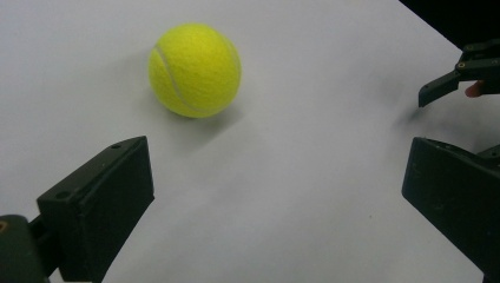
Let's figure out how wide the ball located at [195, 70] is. Something like 6.3 cm.
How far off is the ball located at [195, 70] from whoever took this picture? That's 16.1 cm.
